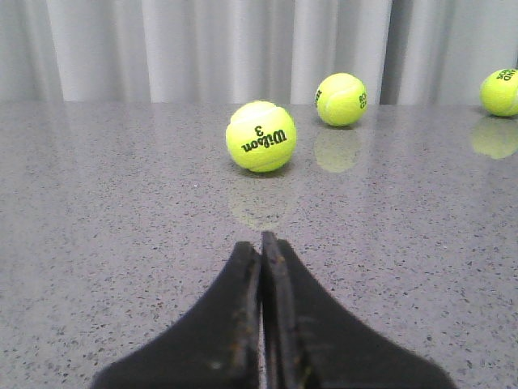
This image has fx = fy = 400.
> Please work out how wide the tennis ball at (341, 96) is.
60 millimetres
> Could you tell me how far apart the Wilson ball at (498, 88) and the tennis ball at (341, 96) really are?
224 millimetres
